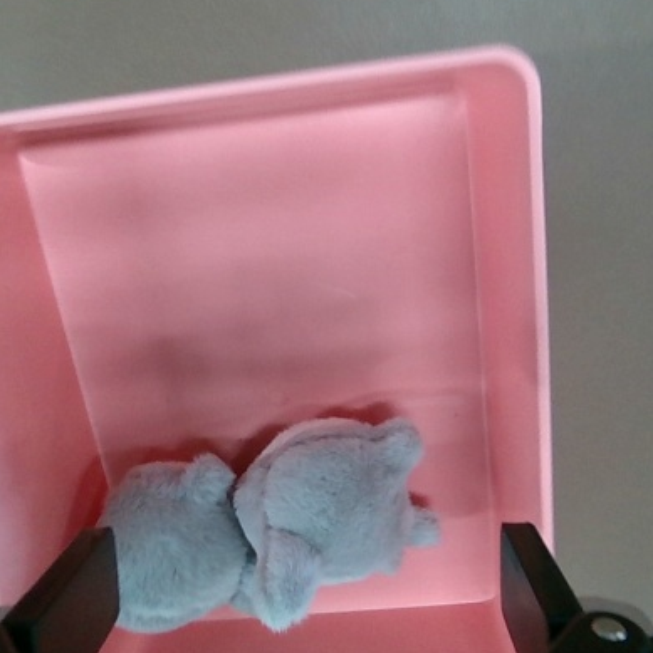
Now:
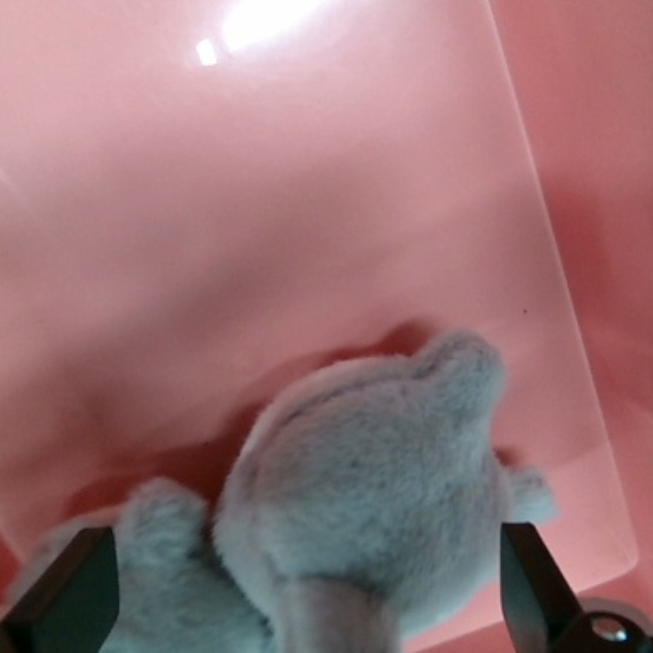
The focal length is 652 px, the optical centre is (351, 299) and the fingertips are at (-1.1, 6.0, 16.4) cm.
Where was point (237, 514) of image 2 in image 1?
[253, 487]
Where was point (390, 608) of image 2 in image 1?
[319, 559]
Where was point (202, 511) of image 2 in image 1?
[231, 480]
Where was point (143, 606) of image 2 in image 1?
[187, 523]
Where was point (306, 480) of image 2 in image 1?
[295, 480]
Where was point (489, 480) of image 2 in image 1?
[396, 509]
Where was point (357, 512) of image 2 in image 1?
[317, 504]
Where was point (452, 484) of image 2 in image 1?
[373, 504]
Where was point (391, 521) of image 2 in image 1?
[334, 514]
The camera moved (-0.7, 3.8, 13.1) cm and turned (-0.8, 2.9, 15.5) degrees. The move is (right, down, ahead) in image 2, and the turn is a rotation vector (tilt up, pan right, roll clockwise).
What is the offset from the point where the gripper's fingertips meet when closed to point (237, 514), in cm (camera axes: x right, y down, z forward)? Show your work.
In image 1: (253, 487)
Lens distortion: small, but the shift is too small to rely on once the turn is undone
Estimated depth ≈ 17.1 cm
Right of the camera = (x - centre x) * depth / focal length = (237 - 351) * 17.1 / 652 = -3.0 cm
Down from the camera = (y - centre y) * depth / focal length = (514 - 299) * 17.1 / 652 = 5.6 cm
From the fingertips = (right, down, depth) - fingertips = (-3.0, 5.6, 17.1) - (-1.1, 6.0, 16.4) = (-1.9, -0.4, 0.7) cm
Between the fingers? maybe
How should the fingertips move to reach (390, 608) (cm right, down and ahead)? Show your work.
In image 1: (319, 559)
Lens distortion: small
With the camera's turn undone = (319, 559) rotated by (0.8, -2.9, -15.5) degrees = (356, 552)
Disparity in y = 552 - 608 = -56 px
Pixels from centre = 552 - 299 = 253 px
Depth = (focal length * move down - pixels from centre * move ahead) / disparity = (652 * 3.8 - 253 * 13.1) / (-56) = (2477.6 - 3314.3) / (-56) = -836.7 / (-56) = 14.9 cm
Right of the camera = (x - centre x) * depth / focal length = (390 - 351) * 14.9 / 652 = 0.9 cm
Down from the camera = (y - centre y) * depth / focal length = (608 - 299) * 14.9 / 652 = 7.1 cm
From the fingertips = (right, down, depth) - fingertips = (0.9, 7.1, 14.9) - (-1.1, 6.0, 16.4) = (2.0, 1.1, -1.5) cm
Between the fingers? yes
